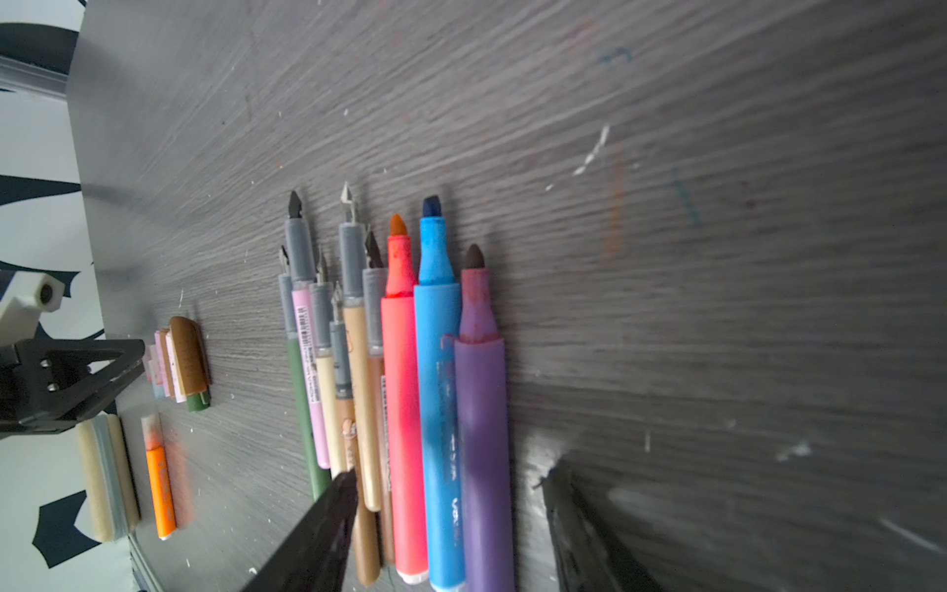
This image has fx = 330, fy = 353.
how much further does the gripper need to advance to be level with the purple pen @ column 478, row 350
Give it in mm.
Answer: 16 millimetres
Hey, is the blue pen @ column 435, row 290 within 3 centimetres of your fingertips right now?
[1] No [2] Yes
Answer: [1]
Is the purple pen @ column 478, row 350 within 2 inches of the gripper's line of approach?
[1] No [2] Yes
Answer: [2]
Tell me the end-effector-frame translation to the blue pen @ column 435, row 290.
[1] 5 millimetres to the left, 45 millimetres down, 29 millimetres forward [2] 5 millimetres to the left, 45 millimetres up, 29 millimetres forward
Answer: [2]
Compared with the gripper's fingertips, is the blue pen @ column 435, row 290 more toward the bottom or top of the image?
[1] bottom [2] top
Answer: [2]
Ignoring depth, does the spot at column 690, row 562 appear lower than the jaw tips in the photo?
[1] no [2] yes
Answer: [2]
